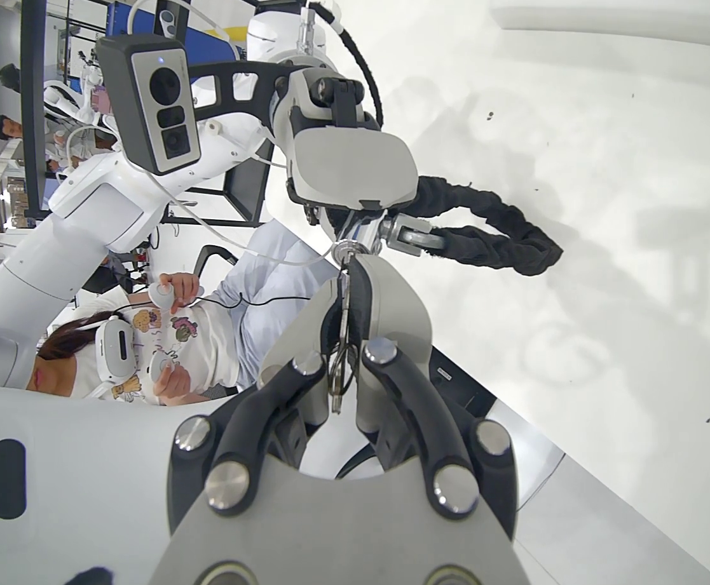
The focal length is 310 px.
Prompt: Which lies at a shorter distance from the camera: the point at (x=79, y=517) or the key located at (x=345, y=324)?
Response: I'd say the key located at (x=345, y=324).

